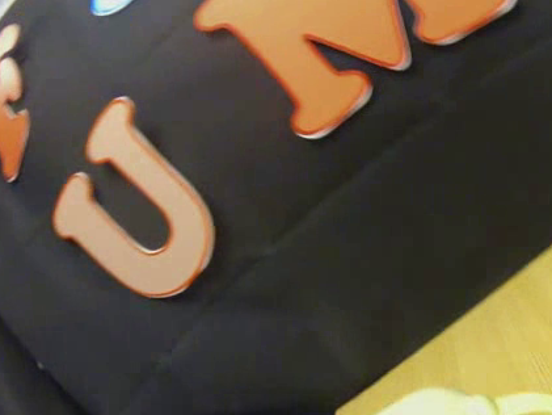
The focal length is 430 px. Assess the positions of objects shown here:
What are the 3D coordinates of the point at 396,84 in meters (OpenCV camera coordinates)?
(0.159, -0.205, 0.575)

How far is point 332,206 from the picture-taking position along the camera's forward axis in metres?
0.65

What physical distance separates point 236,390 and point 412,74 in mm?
706

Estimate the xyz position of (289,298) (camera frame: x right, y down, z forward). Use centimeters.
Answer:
(1.8, 17.5, 71.8)

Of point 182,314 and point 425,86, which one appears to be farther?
point 182,314

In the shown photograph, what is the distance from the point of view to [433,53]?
541mm

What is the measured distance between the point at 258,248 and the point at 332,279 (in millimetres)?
137

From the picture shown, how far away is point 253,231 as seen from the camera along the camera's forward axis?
0.70m

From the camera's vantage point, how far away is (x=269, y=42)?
23.77 inches

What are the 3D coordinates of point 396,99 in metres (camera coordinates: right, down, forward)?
(0.163, -0.181, 0.582)

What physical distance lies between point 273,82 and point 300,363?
0.54m

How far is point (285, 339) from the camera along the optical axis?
737 mm

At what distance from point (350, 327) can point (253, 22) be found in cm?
59.0

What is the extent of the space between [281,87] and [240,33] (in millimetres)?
125

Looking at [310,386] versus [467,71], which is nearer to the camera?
[467,71]

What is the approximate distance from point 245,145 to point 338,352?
1.420 ft

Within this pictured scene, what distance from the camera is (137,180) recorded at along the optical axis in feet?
2.39

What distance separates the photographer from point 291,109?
625 millimetres

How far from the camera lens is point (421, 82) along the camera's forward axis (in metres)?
0.56

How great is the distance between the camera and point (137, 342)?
32.21 inches
